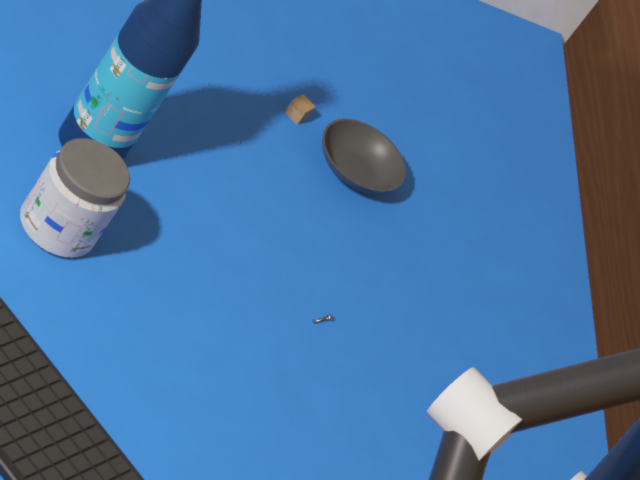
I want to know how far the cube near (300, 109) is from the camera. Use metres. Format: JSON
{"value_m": 2.97}
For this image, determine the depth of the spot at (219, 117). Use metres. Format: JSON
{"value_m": 2.92}
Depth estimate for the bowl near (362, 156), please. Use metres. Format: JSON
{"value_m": 3.00}
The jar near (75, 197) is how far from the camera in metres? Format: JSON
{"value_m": 2.60}
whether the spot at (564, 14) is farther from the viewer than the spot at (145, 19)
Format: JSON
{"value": true}
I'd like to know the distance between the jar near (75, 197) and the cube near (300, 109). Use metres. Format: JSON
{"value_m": 0.45}
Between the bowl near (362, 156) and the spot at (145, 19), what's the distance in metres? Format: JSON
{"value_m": 0.44}
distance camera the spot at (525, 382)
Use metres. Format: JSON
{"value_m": 2.31}
